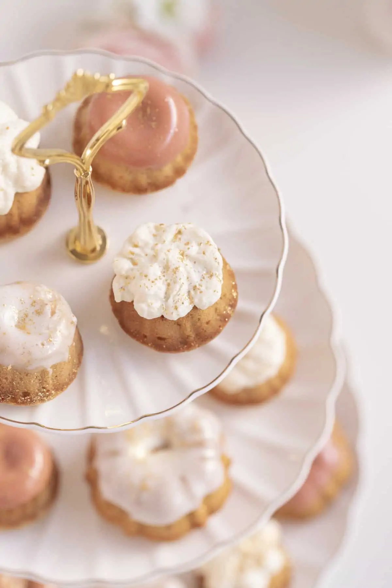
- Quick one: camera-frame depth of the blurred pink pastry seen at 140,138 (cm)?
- around 39.5 centimetres
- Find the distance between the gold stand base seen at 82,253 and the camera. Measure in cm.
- around 39.1 centimetres
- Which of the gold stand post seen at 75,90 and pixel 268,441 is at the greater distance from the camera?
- pixel 268,441
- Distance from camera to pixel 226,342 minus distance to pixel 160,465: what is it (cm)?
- around -8.3 centimetres
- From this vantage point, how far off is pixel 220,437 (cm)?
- around 48.7 centimetres
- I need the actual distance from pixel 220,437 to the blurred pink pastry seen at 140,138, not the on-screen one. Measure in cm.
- around 16.6 centimetres
